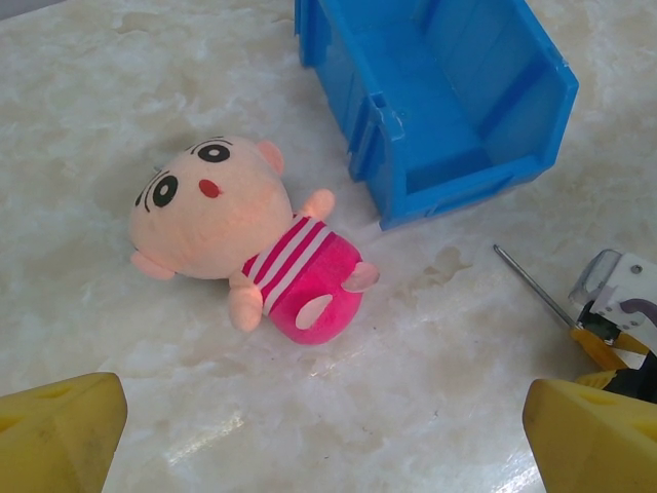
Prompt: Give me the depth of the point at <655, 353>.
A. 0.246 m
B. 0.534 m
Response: A.

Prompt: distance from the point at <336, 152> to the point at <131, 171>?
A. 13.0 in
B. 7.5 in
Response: B.

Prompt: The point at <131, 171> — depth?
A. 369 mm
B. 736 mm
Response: A.

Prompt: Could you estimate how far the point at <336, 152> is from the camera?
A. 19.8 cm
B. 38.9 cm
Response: B.

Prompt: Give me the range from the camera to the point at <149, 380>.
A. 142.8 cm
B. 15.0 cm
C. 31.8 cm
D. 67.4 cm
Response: C.

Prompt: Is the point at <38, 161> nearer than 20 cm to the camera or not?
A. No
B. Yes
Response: A.

